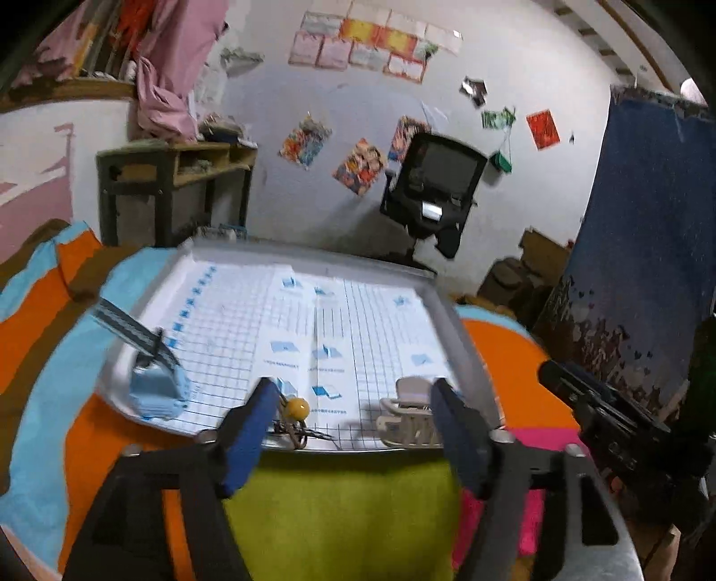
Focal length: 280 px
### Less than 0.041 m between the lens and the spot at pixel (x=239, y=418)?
no

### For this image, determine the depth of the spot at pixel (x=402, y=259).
1.87 m

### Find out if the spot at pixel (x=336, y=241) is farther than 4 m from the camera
no

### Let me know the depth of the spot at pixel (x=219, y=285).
0.29 m

